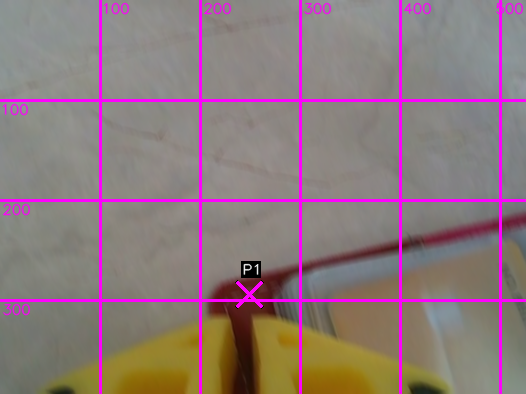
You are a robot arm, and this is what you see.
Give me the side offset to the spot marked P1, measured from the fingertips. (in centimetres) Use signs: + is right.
0.2
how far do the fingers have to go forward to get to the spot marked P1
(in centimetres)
1.1
